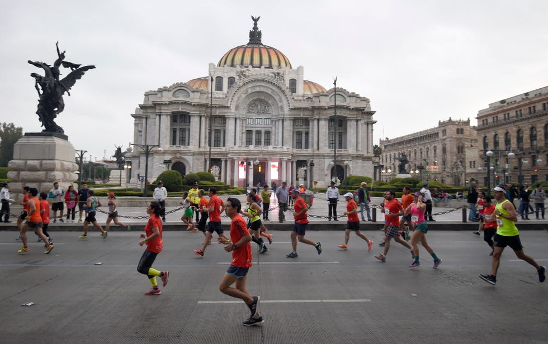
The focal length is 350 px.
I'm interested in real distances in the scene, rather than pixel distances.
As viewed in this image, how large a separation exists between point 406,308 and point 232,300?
295 centimetres

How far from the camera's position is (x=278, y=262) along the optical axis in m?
9.02

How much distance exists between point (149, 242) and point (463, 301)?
5.71m

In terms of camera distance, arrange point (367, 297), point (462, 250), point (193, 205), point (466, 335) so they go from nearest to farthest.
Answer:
point (466, 335) → point (367, 297) → point (462, 250) → point (193, 205)

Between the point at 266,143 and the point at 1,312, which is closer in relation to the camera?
the point at 1,312

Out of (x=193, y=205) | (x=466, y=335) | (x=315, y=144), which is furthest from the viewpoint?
(x=315, y=144)

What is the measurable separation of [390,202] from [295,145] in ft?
174

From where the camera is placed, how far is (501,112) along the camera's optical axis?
2547 inches

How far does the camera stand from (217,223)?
32.3 ft

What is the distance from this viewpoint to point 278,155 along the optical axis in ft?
185

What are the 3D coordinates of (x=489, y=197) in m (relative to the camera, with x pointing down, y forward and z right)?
(0.67, 9.08, 5.57)

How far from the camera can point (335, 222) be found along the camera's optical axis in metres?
15.8

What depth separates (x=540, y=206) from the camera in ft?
61.5

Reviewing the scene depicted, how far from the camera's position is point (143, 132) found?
6059 centimetres

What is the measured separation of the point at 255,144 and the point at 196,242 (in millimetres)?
50245

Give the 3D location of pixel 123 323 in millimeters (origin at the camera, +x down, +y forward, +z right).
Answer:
(2182, 5039, -2158)

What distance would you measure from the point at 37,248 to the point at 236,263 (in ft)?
28.5

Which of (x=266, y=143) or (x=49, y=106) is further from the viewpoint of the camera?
(x=266, y=143)

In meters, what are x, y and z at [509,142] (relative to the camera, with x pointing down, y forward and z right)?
(-5.33, 62.47, 41.99)

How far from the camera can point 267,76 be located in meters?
57.6

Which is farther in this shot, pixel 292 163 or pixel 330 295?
pixel 292 163

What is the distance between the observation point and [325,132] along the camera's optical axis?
196 feet

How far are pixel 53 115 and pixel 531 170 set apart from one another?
66098 millimetres
